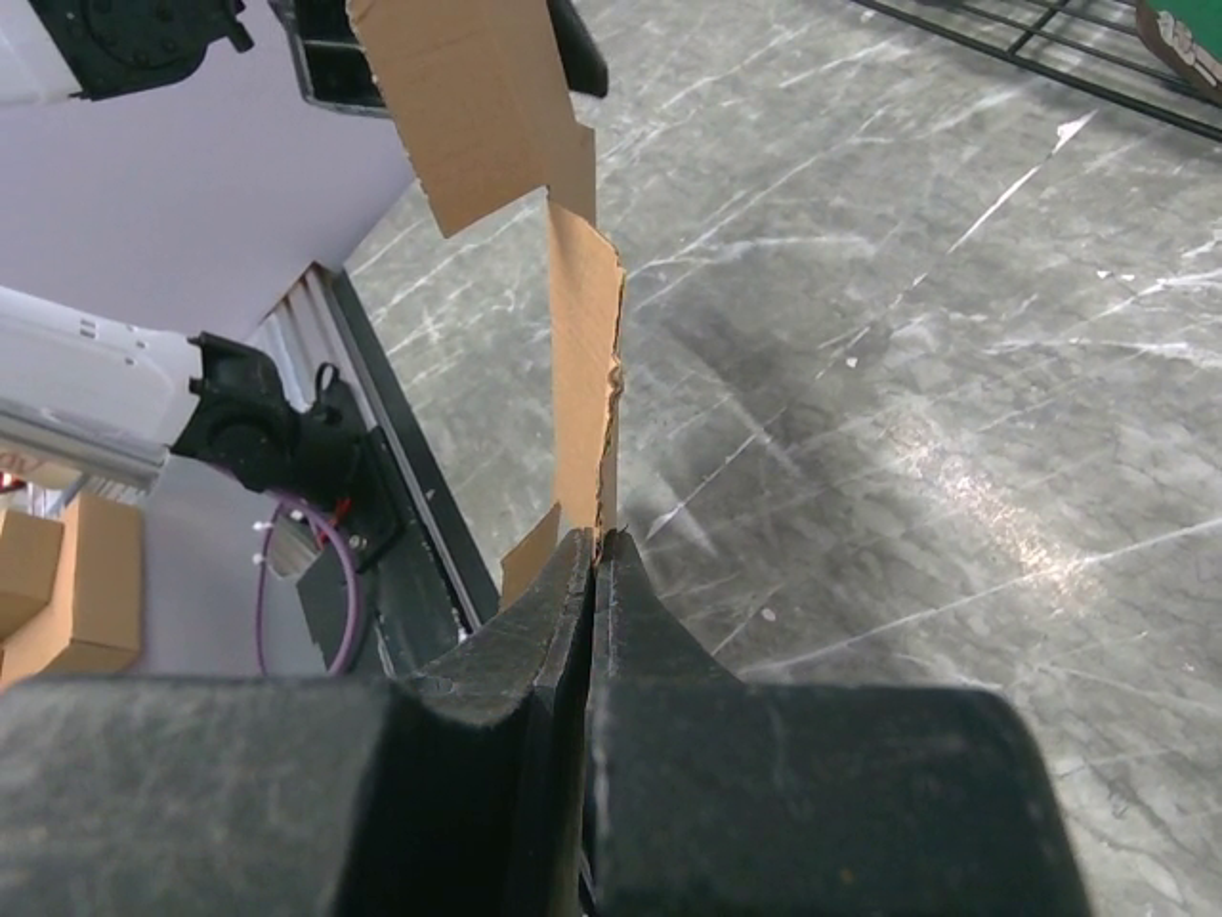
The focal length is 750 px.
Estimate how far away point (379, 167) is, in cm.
76.3
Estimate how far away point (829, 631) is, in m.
0.360
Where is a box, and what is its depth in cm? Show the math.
Pixel: (35, 554)
Endpoints: (31, 516), (31, 618)
Apparent size = 618 - 516 = 102 px
True size ≈ 9.7 cm
Depth = focal length × true size / apparent size = 750 × 9.7 / 102 = 71.3 cm
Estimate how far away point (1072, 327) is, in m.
0.349
